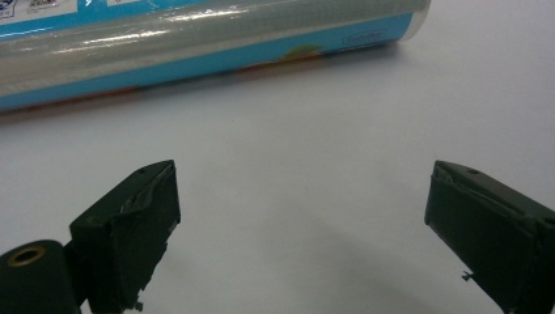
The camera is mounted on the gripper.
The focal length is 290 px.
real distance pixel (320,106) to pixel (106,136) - 130 millimeters
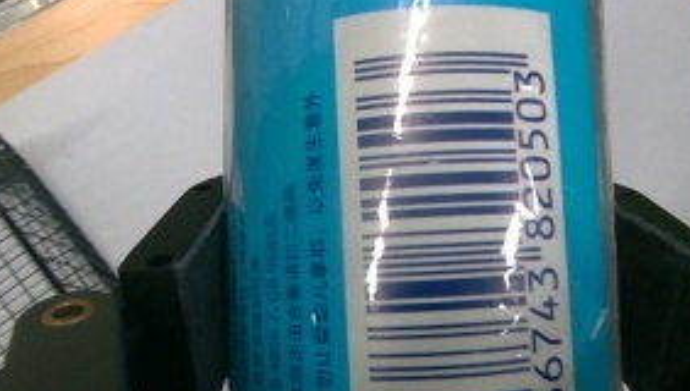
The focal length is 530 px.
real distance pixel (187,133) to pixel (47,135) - 80 millimeters
